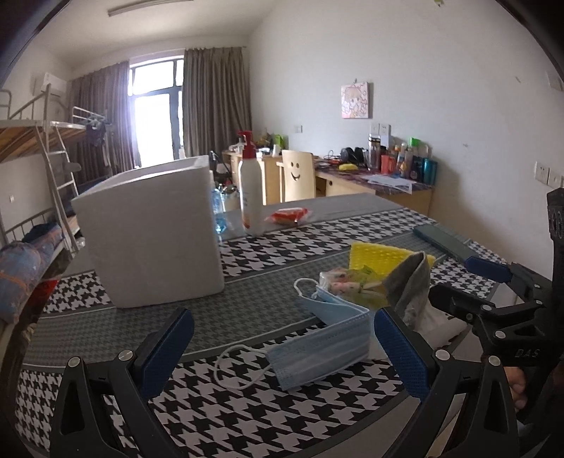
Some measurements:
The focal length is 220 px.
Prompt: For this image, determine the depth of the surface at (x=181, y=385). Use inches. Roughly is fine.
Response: 6

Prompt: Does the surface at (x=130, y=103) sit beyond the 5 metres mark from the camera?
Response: no

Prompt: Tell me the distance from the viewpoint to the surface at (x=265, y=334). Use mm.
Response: 212

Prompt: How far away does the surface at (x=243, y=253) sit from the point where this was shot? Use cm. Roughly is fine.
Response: 36

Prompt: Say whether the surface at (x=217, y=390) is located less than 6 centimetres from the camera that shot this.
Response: no

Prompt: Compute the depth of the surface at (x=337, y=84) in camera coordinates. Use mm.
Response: 1418

